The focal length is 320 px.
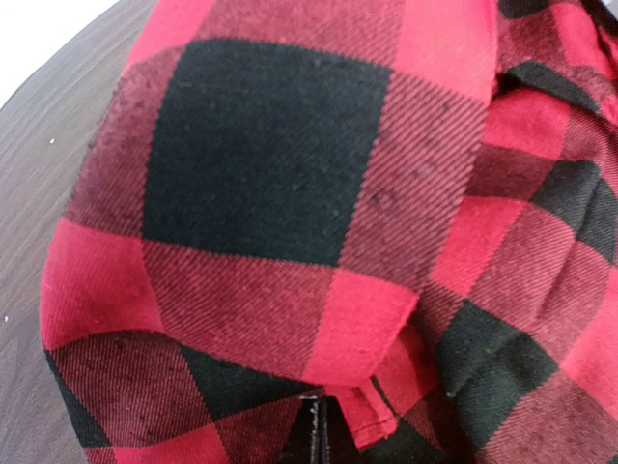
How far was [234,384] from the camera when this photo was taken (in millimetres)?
86

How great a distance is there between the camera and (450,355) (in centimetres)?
8.3

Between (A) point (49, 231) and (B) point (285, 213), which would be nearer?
(B) point (285, 213)

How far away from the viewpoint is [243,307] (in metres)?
0.074

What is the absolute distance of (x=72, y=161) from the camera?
0.159 metres

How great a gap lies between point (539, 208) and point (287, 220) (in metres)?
0.080

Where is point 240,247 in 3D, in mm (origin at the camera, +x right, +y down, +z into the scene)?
(-17, 1, 69)

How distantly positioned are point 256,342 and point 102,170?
0.056 meters

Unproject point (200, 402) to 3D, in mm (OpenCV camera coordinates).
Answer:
(-35, 49, 86)

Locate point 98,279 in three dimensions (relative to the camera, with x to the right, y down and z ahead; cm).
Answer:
(-5.6, 1.0, 6.9)

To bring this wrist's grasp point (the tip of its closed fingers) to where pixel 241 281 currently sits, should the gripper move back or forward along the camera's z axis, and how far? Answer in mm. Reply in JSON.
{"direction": "back", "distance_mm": 21}

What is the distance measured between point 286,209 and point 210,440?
0.077 metres

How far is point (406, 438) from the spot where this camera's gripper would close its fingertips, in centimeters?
3.8

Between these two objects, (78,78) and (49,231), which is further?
(78,78)

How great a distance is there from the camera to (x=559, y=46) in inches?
3.86

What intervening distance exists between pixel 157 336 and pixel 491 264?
0.097 m

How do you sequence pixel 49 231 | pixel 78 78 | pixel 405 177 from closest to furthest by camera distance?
pixel 405 177 < pixel 49 231 < pixel 78 78

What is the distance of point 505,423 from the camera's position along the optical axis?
0.073 m

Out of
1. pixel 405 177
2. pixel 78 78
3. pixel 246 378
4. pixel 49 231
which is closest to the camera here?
pixel 405 177

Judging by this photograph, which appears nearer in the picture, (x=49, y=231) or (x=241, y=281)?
(x=241, y=281)

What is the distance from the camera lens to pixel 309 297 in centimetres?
7.4

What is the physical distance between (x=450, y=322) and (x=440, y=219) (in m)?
0.033

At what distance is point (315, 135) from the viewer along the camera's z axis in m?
0.062

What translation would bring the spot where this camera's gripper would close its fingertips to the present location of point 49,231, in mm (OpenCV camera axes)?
(-158, -59, 53)

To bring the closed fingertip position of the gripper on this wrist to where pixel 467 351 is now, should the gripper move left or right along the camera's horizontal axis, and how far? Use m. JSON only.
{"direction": "right", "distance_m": 0.041}

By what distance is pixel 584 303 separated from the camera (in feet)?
0.231

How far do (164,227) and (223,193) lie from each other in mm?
16
